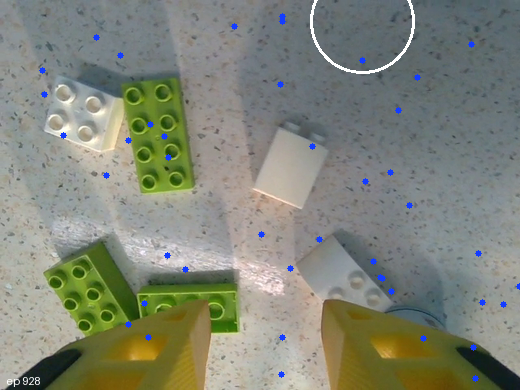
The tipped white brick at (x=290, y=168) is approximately 3.1 centimetres in width.
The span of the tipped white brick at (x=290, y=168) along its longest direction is 4.5 centimetres.
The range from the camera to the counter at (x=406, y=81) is 18.5 centimetres.
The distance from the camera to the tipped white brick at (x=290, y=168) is 18.0 centimetres.
